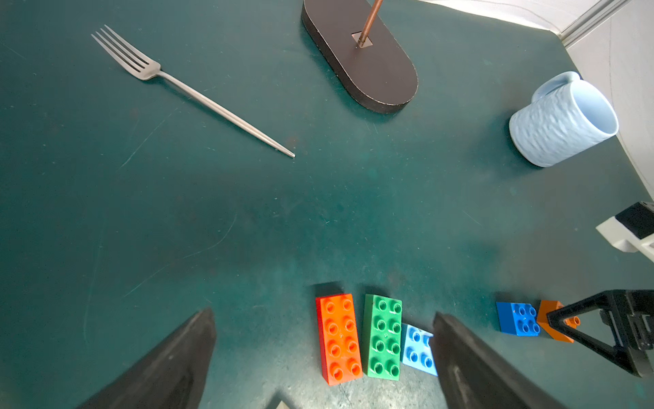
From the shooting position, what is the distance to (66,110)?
8.47 inches

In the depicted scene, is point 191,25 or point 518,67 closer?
point 191,25

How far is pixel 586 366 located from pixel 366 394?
0.977 ft

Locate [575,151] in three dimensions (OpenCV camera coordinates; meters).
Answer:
(0.364, -0.064, 0.330)

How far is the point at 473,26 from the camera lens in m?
0.465

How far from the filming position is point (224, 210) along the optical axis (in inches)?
8.91

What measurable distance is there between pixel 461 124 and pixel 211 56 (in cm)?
36.6

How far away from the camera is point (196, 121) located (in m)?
0.246

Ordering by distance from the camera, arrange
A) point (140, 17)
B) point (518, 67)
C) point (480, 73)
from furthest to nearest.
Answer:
point (518, 67) → point (480, 73) → point (140, 17)

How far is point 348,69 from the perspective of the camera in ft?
0.998

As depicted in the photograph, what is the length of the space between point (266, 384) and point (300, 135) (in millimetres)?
234

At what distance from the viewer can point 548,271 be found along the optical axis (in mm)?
314

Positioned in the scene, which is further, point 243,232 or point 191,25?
point 191,25

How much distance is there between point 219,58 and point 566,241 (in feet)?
1.773

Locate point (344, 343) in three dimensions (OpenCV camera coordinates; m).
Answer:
(0.017, 0.119, 0.201)

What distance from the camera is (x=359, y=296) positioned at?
0.236 m

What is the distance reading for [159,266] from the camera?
198mm

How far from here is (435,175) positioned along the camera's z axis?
12.34 inches

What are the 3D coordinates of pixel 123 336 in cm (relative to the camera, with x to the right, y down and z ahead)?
(-15.6, 10.0, 17.8)

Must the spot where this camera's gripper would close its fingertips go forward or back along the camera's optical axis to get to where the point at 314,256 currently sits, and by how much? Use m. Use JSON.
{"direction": "forward", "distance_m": 0.141}

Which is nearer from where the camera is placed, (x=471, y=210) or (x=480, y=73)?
(x=471, y=210)

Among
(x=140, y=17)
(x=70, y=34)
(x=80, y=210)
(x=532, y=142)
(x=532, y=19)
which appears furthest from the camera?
(x=532, y=19)

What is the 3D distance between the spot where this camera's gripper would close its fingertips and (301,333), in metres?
0.135

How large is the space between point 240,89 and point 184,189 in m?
0.129

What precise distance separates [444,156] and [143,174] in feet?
1.192

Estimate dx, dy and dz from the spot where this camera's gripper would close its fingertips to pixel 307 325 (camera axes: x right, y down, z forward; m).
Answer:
(-0.016, 0.060, 0.120)

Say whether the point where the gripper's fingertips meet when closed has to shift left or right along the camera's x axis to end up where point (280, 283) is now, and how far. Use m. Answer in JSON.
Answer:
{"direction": "left", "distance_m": 0.043}
